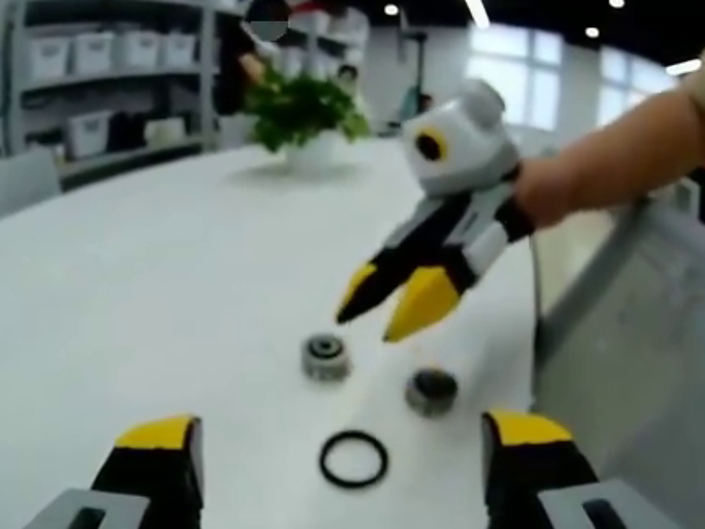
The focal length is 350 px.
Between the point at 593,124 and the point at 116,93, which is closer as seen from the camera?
the point at 116,93

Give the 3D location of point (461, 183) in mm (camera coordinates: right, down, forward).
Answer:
(80, -59, 240)

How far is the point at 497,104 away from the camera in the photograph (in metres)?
0.215

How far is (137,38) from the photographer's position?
1.478 meters

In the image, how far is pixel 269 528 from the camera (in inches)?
6.08

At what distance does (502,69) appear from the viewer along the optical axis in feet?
13.150

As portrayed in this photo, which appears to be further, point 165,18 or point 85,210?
point 165,18

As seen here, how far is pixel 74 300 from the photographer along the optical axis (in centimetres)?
32.6

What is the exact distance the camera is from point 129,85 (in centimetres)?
203.9

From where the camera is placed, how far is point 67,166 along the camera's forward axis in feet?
4.714

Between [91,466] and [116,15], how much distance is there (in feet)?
8.821

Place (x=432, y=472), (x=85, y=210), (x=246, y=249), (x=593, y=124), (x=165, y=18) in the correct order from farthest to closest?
(x=593, y=124)
(x=165, y=18)
(x=85, y=210)
(x=246, y=249)
(x=432, y=472)

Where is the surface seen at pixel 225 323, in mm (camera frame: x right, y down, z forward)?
(-127, 60, 328)

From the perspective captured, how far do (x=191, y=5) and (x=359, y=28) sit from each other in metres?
2.903

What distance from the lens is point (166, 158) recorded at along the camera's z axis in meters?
2.450

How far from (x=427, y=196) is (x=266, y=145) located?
709mm

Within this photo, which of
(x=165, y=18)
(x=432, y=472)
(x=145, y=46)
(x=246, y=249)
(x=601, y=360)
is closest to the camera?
(x=432, y=472)

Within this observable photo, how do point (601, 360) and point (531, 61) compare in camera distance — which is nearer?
point (601, 360)

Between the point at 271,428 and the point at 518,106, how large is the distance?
5115 mm

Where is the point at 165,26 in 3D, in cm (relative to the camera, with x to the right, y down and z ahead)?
(-144.6, -186.8, 193.9)

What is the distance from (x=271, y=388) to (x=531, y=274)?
398 mm

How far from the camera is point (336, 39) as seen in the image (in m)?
3.446

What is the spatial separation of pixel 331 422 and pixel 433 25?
548.2 centimetres
